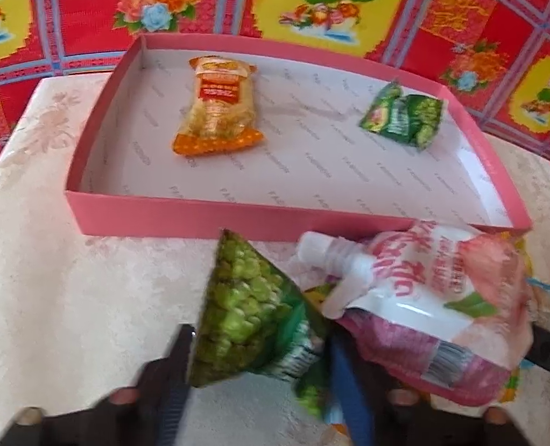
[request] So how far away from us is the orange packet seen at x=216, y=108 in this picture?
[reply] 18.6 centimeters.
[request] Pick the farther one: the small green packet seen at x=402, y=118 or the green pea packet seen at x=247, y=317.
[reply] The small green packet.
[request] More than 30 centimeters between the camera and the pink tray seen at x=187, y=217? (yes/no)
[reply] No.
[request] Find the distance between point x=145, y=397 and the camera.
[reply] 7.0 centimeters.
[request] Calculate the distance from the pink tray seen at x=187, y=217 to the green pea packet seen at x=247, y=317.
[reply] 5.6 centimeters.
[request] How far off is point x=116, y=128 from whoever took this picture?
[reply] 18.4 centimeters.
